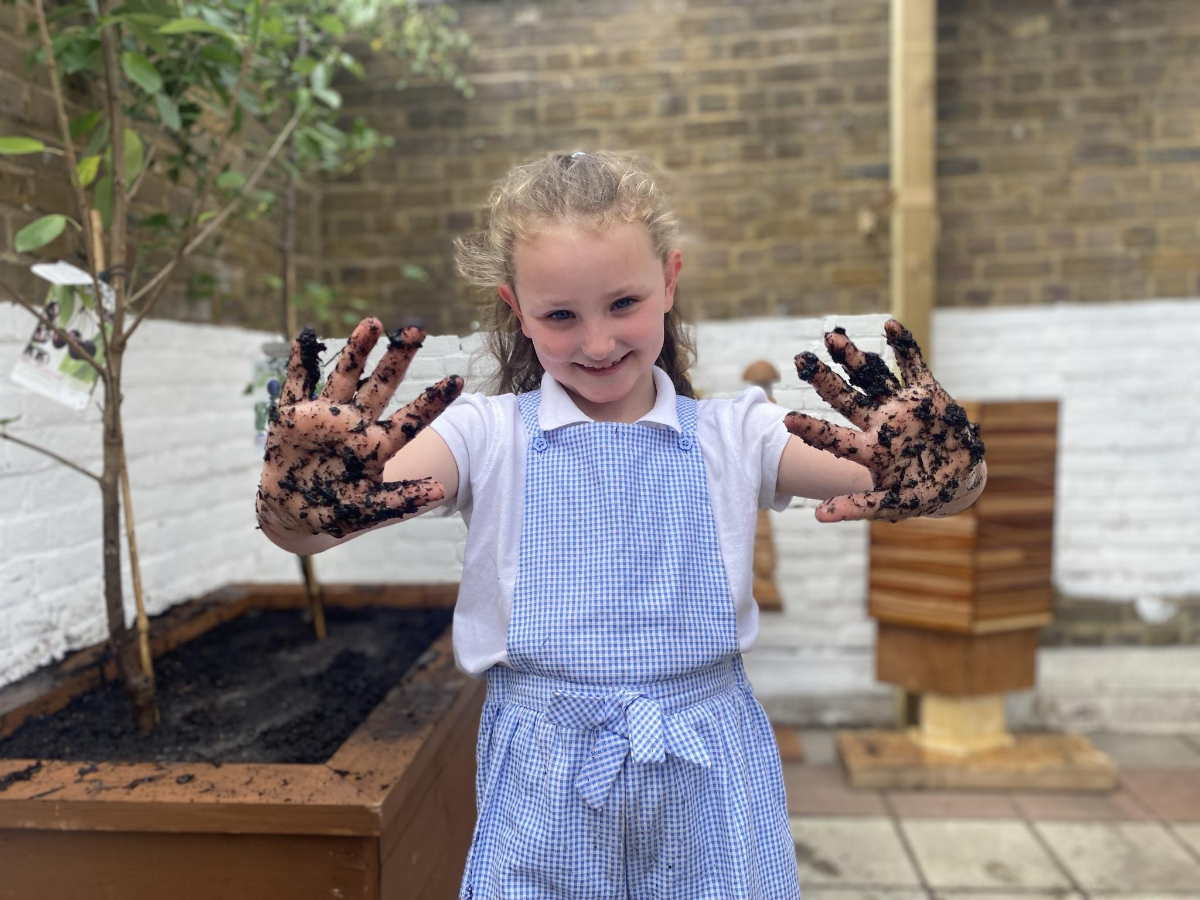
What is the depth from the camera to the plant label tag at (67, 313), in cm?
154.3
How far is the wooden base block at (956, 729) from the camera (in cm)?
282.0
